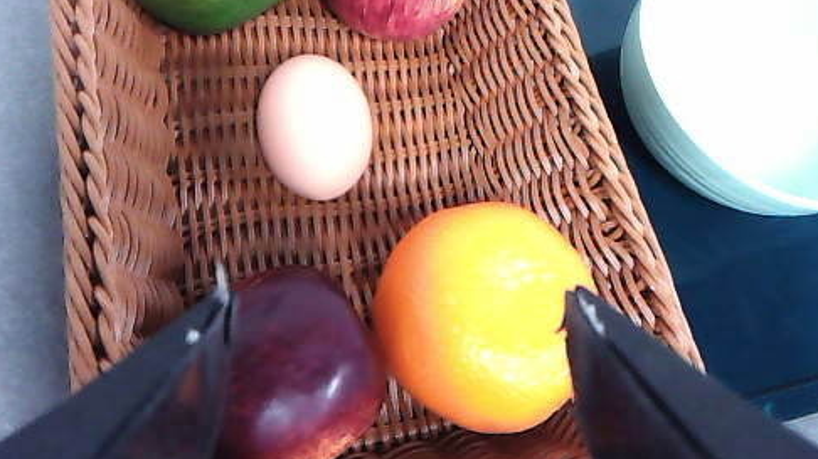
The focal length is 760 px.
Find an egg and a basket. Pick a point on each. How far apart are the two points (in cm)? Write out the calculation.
Egg: pixel (313, 128), depth: about 28.0 cm
Basket: pixel (101, 63), depth: about 26.0 cm
Gap in the image plane: about 7.3 cm
Depth gap = 28.0 - 26.0 = 2.0 cm
Total distance = sqrt(gap in the image plane^2 + depth gap^2) = sqrt(7.3^2 + 2.0^2) = 7.6 cm
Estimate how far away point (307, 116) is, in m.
0.282
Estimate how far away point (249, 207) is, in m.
0.302
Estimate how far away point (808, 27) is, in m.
0.397
